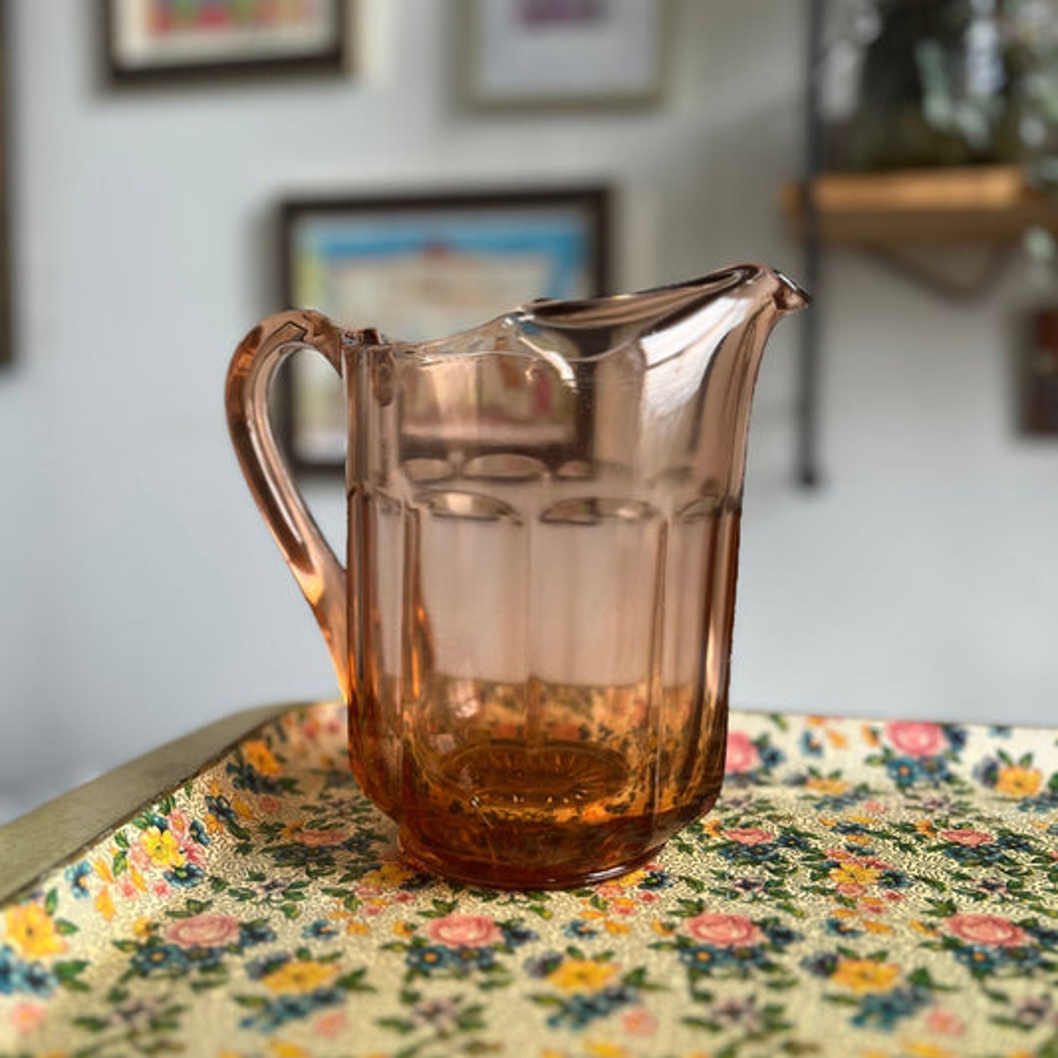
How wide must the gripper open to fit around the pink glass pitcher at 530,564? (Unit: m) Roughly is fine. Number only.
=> 0.19
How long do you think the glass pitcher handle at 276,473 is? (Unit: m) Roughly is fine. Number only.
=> 0.14
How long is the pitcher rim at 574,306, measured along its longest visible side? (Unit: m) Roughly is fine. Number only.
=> 0.13
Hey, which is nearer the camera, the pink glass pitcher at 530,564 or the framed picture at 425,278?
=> pink glass pitcher
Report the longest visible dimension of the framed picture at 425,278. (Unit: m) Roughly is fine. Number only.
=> 0.35
